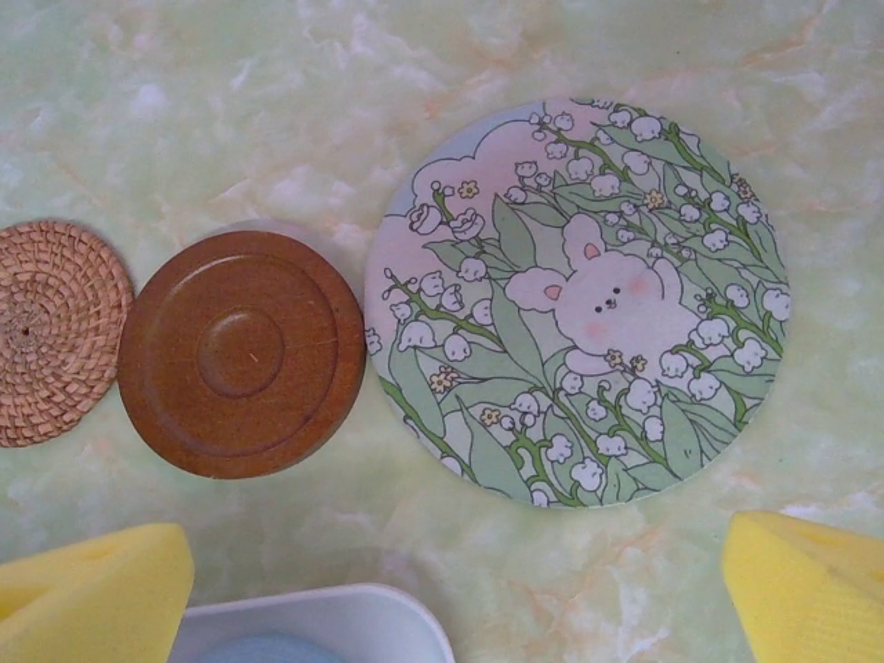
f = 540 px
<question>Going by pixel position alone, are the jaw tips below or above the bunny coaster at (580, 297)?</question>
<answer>Below</answer>
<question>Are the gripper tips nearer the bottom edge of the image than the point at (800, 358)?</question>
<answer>Yes</answer>
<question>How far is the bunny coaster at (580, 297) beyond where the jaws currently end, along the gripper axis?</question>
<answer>15 centimetres</answer>
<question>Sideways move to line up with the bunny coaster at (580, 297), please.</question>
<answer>Right: 6 centimetres</answer>
